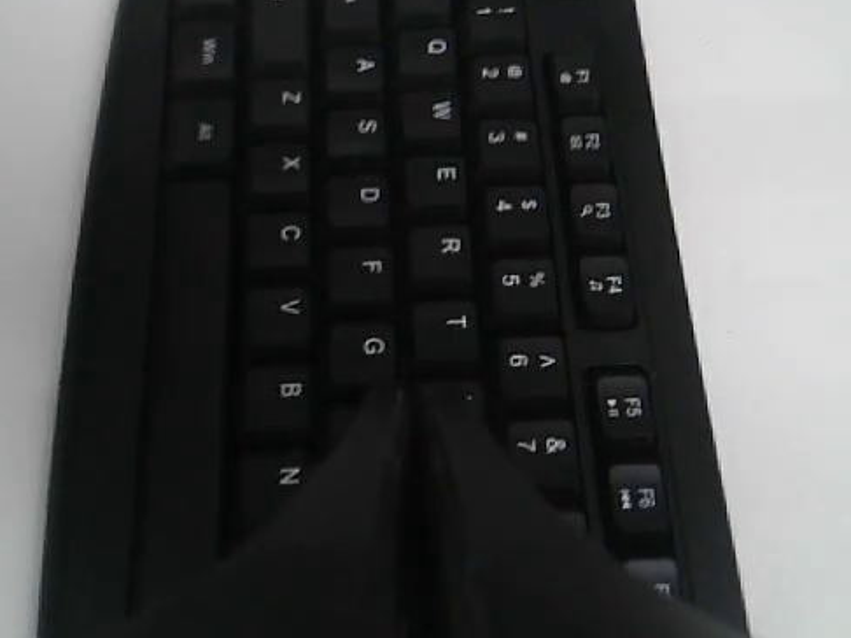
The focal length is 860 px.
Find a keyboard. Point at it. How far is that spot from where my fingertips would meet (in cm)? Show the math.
Where the fingertips would meet: at (414, 494), depth ≈ 12.0 cm
Keyboard: at (375, 163), depth ≈ 21.2 cm
Ahead = object depth - fingertip depth = 21.2 - 12.0 = 9.2 cm
Right of the fingertips ≈ -0.8 cm
Down from the fingertips ≈ -5.5 cm
Straight-line distance = √(ahead² + right² + down²) = √(9.2² + (-0.8)² + (-5.5)²) = 10.7 cm
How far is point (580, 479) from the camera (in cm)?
18.2
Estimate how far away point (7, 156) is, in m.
0.229
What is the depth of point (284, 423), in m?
0.187
